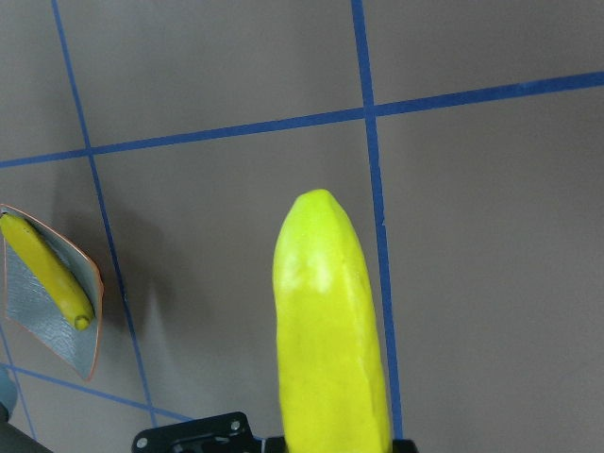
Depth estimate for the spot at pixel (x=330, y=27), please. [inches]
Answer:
15 in.
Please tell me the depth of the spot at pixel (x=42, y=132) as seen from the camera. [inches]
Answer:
25 in.
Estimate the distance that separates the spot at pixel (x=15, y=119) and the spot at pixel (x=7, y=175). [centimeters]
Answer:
10 cm.
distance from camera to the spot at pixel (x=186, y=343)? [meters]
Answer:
0.60 m.
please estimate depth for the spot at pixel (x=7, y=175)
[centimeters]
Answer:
70 cm.
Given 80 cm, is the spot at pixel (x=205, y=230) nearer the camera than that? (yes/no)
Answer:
Yes.
